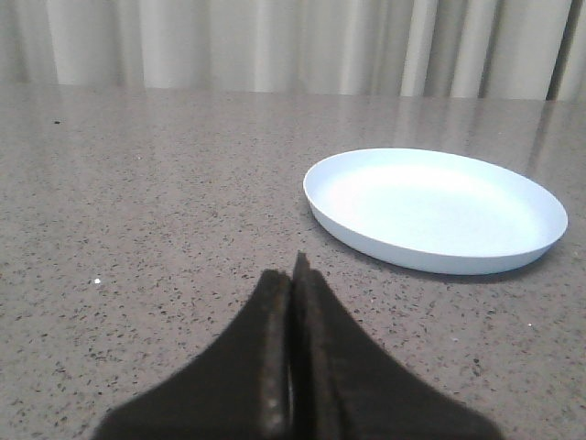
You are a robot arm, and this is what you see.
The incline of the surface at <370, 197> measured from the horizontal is 0 deg.
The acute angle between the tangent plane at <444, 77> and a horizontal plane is 88 deg.
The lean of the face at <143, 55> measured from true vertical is 1 deg.
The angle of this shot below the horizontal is 28 deg.
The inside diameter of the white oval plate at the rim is 7.0 inches.
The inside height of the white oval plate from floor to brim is 0.8 inches.
